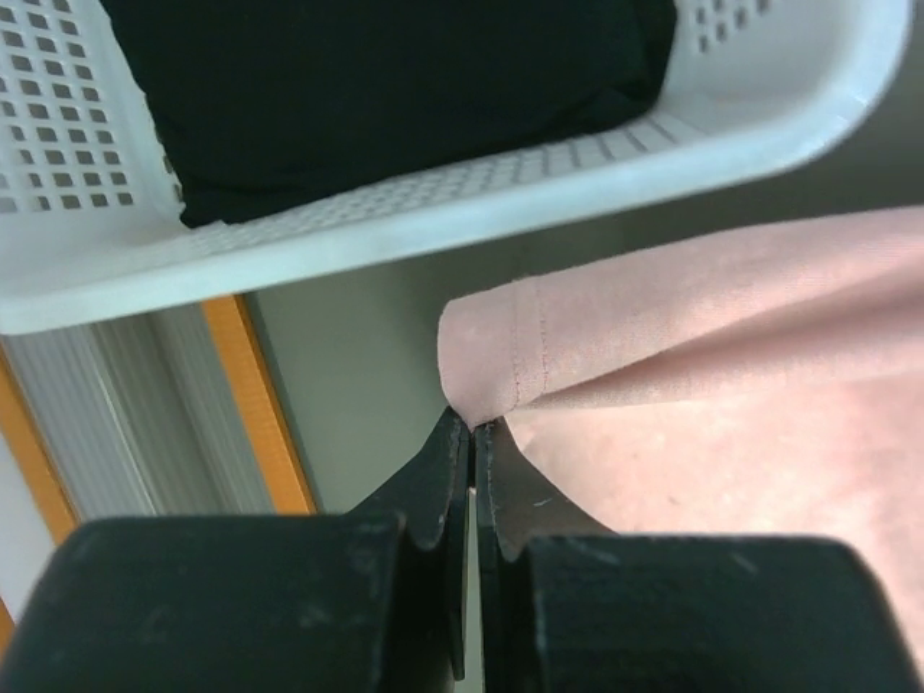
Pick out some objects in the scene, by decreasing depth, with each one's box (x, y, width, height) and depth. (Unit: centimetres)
1. white plastic basket: [0, 0, 912, 334], 27.0 cm
2. black cloth: [103, 0, 573, 227], 26.4 cm

